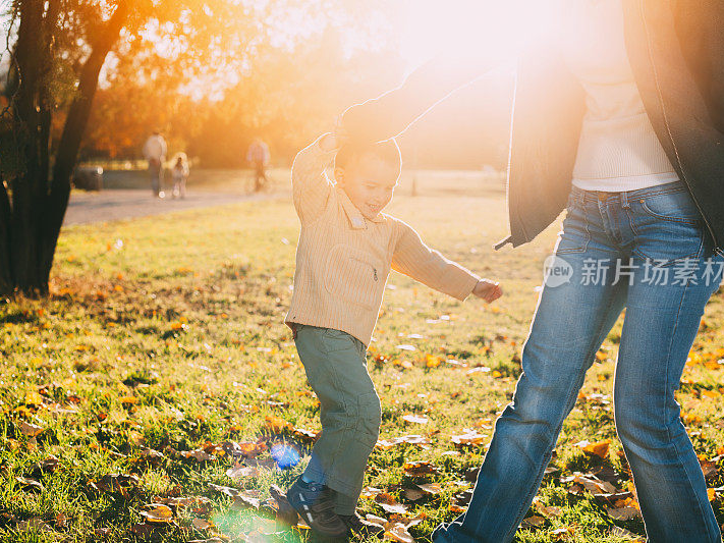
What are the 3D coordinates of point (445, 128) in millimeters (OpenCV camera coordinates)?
(7151, -12207, 59005)

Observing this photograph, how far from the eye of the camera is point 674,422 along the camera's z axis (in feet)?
7.14

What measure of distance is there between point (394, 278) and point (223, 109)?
3367 mm

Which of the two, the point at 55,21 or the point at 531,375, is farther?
the point at 55,21

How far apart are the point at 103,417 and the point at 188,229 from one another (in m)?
10.7

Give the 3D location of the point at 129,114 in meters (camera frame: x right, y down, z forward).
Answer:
(-5.62, -3.79, 16.67)

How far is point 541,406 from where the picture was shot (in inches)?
91.1

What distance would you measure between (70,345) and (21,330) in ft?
2.11

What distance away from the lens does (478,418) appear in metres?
4.32

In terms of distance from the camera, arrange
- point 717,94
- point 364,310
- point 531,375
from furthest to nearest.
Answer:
point 364,310
point 531,375
point 717,94

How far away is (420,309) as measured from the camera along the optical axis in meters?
7.57

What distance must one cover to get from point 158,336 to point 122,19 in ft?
9.11

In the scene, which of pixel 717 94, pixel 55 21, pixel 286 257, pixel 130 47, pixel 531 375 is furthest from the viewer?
pixel 286 257

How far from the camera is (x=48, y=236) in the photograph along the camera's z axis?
7091mm

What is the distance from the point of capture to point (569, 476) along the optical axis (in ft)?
11.6

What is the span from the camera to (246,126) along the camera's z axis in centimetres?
834

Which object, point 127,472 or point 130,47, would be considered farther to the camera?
point 130,47

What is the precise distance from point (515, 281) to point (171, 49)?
5.63 meters

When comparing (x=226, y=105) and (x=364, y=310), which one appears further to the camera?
(x=226, y=105)

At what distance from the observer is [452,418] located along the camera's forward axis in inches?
168

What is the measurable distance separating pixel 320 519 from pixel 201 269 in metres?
7.06

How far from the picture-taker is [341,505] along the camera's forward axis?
281 centimetres

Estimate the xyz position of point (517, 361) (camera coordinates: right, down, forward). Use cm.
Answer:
(127, 73, 562)
